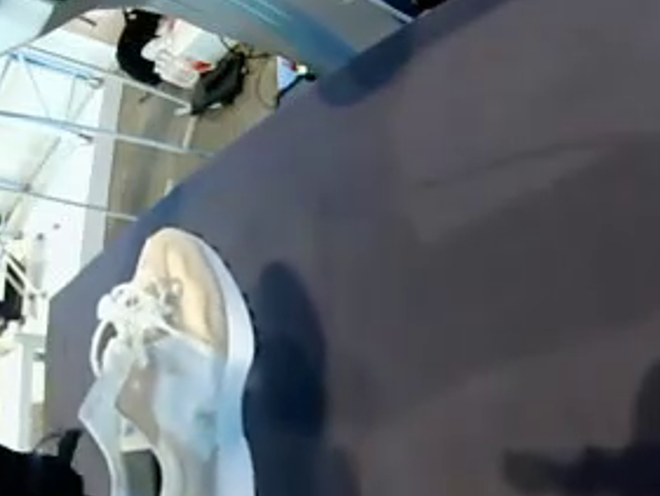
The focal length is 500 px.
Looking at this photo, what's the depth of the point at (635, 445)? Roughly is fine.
268 millimetres

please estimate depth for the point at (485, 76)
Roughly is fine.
425 millimetres

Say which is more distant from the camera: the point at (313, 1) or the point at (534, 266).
the point at (313, 1)

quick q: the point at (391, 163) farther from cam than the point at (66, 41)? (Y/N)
N

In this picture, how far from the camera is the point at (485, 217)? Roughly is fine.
396 millimetres

